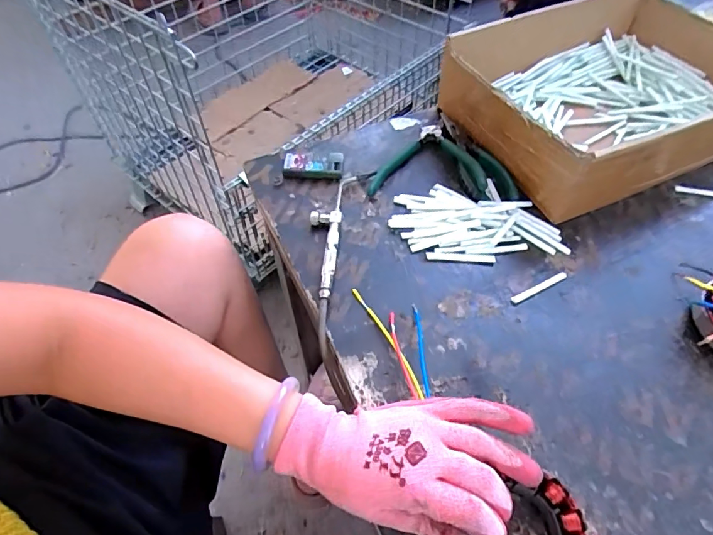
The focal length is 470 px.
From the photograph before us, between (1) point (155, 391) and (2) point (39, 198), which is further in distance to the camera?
(2) point (39, 198)

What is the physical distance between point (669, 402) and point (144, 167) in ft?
3.869

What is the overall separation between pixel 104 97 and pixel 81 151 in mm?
474

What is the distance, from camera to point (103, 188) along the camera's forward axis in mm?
1320

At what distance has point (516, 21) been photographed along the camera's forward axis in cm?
56.7

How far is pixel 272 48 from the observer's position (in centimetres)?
145.9

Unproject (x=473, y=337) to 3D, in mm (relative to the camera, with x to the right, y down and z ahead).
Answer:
(102, 61, 408)

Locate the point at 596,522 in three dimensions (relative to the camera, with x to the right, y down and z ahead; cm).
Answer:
(16.6, 17.6, 32.1)

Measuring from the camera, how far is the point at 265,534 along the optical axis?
817 millimetres

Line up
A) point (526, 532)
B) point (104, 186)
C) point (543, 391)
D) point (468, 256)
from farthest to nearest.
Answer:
point (104, 186) → point (468, 256) → point (543, 391) → point (526, 532)

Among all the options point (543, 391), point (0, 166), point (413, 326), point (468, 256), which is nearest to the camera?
point (543, 391)

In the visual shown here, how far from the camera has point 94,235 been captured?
1290 mm

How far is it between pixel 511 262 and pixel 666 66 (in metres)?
0.384

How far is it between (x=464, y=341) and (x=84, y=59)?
3.358ft

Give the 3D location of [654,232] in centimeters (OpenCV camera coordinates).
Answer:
(31.0, -3.6, 48.4)

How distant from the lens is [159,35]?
680 mm

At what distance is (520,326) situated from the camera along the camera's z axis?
41.7 cm

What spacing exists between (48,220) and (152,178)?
0.405m

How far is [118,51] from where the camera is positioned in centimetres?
87.3

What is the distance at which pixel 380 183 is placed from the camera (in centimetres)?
52.2

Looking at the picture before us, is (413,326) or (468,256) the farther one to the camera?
(468,256)

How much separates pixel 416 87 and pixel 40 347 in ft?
3.097

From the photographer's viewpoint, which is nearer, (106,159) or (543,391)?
(543,391)
